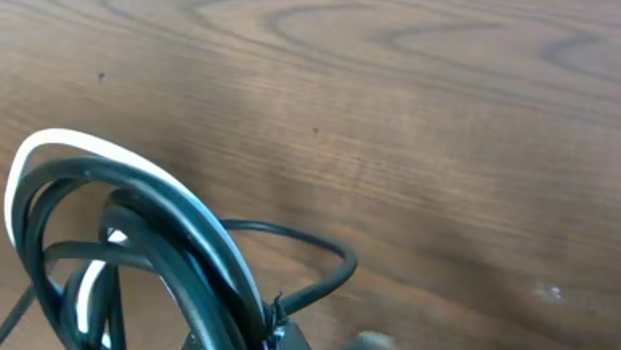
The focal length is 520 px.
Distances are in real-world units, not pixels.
Please determine how far apart pixel (360, 191) and pixel (206, 166) are. -> 12.0 cm.
Looking at this photo, what's the depth of pixel (360, 191)? -> 39.0 cm.
If I drew a straight line from pixel (607, 0) to pixel (358, 108), how long would it be? -> 24.5 cm.
Between pixel (448, 341) and pixel (392, 167), which is nearer the lens? -> Pixel (448, 341).
How far off is pixel (358, 108) from whoever took this picture? -> 43.6 cm.
